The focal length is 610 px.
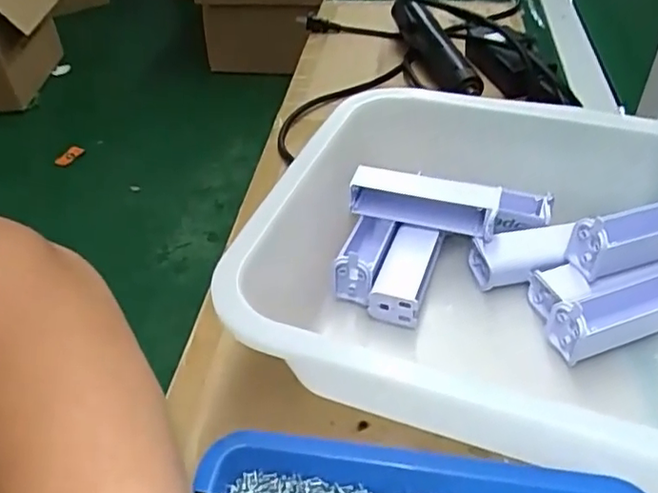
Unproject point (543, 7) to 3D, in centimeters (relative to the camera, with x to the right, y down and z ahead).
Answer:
(28.7, -32.0, 81.7)

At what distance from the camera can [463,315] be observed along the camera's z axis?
412 millimetres

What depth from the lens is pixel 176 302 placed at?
1627 millimetres

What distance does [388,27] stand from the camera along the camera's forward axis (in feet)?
2.468

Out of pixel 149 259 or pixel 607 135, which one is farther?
pixel 149 259

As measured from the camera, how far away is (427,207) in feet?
1.373

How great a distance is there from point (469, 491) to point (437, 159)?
25.4cm

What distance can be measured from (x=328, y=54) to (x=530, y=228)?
38.9cm

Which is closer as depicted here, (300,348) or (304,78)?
(300,348)

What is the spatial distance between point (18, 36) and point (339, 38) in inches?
67.81

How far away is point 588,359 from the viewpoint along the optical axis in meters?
0.369

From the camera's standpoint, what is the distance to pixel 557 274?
39.6 cm

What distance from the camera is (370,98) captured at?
1.514 ft

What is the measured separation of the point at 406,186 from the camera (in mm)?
440

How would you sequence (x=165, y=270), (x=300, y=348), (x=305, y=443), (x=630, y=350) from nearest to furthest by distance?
(x=300, y=348), (x=305, y=443), (x=630, y=350), (x=165, y=270)

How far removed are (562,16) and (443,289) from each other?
1.870 ft

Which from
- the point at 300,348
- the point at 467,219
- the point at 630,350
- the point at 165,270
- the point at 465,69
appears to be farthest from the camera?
the point at 165,270

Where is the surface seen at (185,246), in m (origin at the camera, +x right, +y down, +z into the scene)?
(-0.376, -0.001, 1.593)

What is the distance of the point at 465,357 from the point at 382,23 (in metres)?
0.506

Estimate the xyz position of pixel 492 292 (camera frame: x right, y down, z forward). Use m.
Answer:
(0.112, 0.032, 0.417)

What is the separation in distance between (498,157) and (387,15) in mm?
370

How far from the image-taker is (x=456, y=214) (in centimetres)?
41.6

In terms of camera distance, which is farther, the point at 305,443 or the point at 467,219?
the point at 467,219
